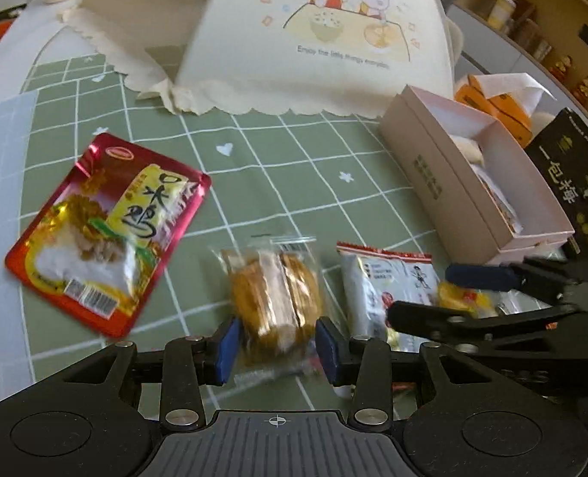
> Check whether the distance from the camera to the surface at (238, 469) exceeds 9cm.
Nope
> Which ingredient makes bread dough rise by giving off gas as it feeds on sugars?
Yeast
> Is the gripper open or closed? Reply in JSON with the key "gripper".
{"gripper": "open"}
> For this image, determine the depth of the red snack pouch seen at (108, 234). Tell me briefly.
16.8cm, roughly.
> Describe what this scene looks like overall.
Several packaged items lie on a green surface with a pattern of pale lines, including a red packet and a round orange-brown item in a clear wrapper. A pale box stands at the upper right, and a cream item with a ruffled edge and cartoon drawings is at the top. Black gripper parts reach in from the bottom and right.
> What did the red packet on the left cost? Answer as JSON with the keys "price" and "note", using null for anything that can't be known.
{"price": null, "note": "The photo doesn't show what the packet cost."}
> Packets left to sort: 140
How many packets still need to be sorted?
140 packets
